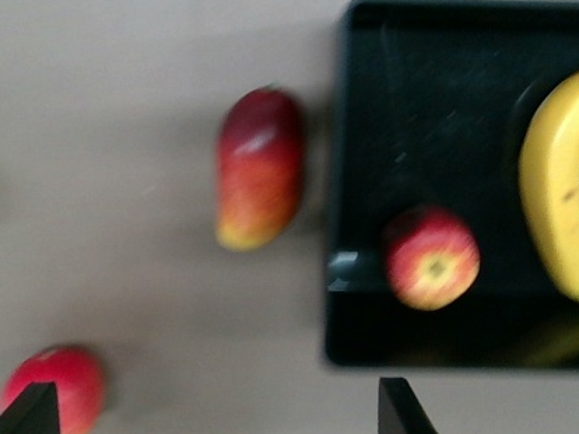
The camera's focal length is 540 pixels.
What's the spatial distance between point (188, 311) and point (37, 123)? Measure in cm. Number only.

19.8

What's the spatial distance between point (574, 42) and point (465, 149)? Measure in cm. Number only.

10.8

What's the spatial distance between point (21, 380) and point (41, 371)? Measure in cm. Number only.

1.7

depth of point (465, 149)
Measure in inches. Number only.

16.9

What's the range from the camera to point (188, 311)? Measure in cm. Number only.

46.8

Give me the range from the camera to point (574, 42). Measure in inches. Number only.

15.9

